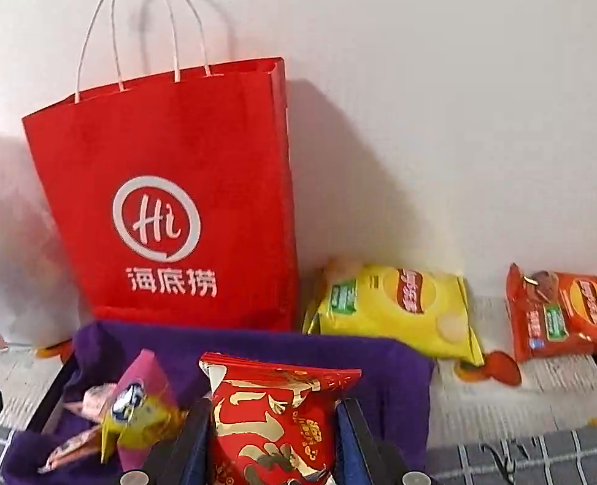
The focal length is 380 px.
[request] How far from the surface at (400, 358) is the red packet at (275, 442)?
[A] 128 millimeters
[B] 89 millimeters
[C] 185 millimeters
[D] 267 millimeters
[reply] [D]
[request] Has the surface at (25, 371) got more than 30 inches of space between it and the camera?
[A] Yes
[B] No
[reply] [B]
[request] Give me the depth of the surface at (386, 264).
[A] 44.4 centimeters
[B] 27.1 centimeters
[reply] [A]
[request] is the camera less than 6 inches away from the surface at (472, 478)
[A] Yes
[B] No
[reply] [B]
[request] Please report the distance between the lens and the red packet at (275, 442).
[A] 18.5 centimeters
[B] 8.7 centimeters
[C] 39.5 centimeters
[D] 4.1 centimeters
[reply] [B]
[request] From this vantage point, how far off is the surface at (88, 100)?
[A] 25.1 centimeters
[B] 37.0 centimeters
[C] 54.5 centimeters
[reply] [A]
